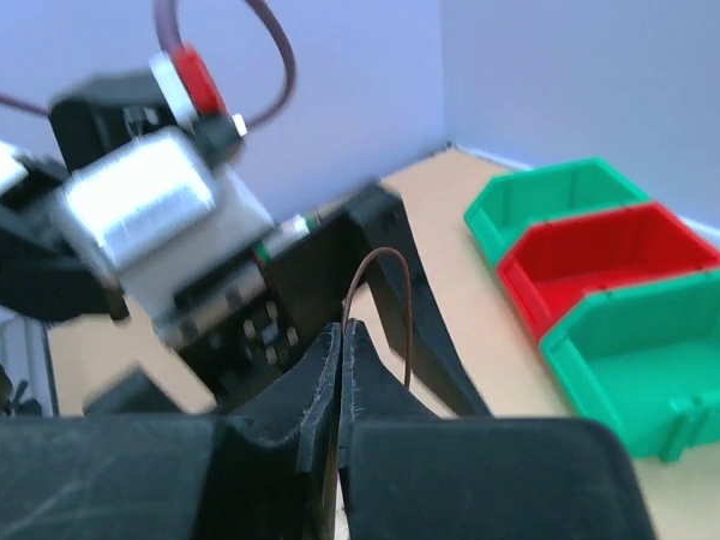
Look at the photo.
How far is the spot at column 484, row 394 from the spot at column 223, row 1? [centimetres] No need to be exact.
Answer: 57 centimetres.
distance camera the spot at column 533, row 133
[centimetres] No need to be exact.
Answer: 75 centimetres.
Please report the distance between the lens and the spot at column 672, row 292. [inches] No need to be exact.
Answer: 16 inches.
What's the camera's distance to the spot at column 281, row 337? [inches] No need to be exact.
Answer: 8 inches.
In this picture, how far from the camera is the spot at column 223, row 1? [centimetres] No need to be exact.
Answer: 61 centimetres.
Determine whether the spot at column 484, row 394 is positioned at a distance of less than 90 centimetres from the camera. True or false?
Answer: True.
